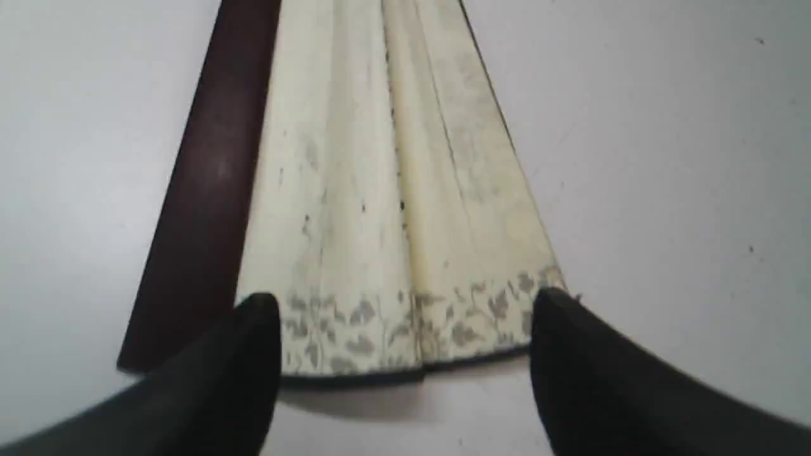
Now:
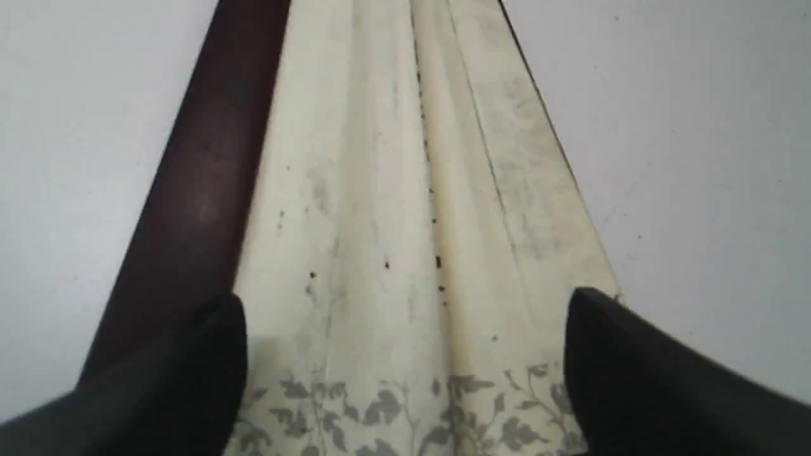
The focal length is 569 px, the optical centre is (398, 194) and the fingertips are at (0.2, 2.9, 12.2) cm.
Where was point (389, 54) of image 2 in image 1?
[364, 39]
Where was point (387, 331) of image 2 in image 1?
[364, 258]
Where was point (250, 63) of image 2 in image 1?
[250, 42]
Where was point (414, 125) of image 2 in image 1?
[383, 97]
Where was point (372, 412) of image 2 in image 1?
[355, 316]
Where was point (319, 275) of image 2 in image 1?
[312, 218]
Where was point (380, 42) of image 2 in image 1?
[356, 26]
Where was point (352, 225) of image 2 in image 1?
[336, 179]
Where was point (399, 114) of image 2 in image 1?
[371, 89]
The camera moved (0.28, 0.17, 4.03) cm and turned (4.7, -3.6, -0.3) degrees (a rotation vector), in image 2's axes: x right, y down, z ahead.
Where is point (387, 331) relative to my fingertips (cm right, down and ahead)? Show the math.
Match in image 1: (364, 258)
Lens distortion: small
With the camera's turn undone = (364, 258) rotated by (-4.7, 3.6, 0.3) degrees = (399, 306)
Parallax in y = 306 - 331 = -25 px
Pixels from centre = 306 - 194 = 112 px
Depth = (focal length * move down - pixels from centre * move ahead) / parallax = (569 * 0.17 - 112 * 4.03) / (-25) = (96.73 - 451.36) / (-25) = -354.63 / (-25) = 14.2 cm
Right of the camera = (x - centre x) * depth / focal length = (387 - 398) * 14.2 / 569 = -0.3 cm
Down from the camera = (y - centre y) * depth / focal length = (331 - 194) * 14.2 / 569 = 3.4 cm
From the fingertips = (right, down, depth) - fingertips = (-0.3, 3.4, 14.2) - (0.2, 2.9, 12.2) = (-0.5, 0.5, 2.0) cm
Is that point where the fingertips would close? no
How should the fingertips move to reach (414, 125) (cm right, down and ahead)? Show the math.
Match in image 1: (383, 97)
Lens distortion: small
With the camera's turn undone = (383, 97) rotated by (-4.7, 3.6, 0.3) degrees = (419, 144)
Parallax in y = 144 - 125 = 19 px
Pixels from centre = 144 - 194 = -50 px
Depth = (focal length * move down - pixels from centre * move ahead) / parallax = (569 * 0.17 - (-50) * 4.03) / 19 = (96.73 - (-201.5)) / 19 = 298.23 / 19 = 15.7 cm
Right of the camera = (x - centre x) * depth / focal length = (414 - 398) * 15.7 / 569 = 0.4 cm
Down from the camera = (y - centre y) * depth / focal length = (125 - 194) * 15.7 / 569 = -1.9 cm
From the fingertips = (right, down, depth) - fingertips = (0.4, -1.9, 15.7) - (0.2, 2.9, 12.2) = (0.2, -4.8, 3.5) cm
Is that point where the fingertips would close? no
